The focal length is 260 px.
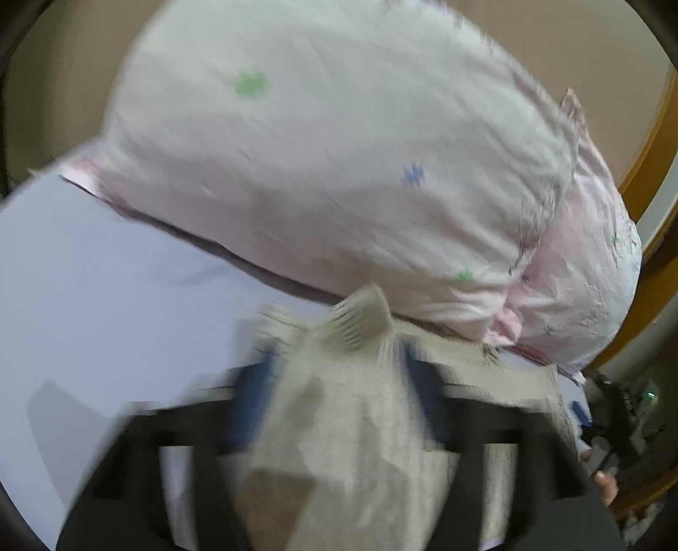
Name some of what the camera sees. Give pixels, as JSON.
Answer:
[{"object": "cream knitted garment", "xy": [340, 417]}, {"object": "pale bed sheet", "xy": [104, 305]}]

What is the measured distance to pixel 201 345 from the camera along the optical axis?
18.2 cm

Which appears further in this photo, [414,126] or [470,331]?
[470,331]

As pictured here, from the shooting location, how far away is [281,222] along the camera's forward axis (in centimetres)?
19.5

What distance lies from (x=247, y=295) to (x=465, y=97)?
262 mm

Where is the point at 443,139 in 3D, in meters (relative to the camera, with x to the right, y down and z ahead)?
(0.082, -0.108, 0.177)

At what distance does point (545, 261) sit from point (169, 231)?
45.3 cm

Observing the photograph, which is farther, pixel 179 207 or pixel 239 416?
pixel 179 207

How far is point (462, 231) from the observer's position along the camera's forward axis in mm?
213

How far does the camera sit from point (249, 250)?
0.22m

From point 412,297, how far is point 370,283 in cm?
5.1

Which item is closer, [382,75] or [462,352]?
[382,75]

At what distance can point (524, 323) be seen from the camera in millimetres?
313

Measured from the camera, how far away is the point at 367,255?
8.54 inches

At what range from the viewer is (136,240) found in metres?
0.20

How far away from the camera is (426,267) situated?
227mm

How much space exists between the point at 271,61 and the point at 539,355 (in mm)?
552

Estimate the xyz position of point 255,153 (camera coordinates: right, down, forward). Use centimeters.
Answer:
(-5.9, -8.6, 16.5)
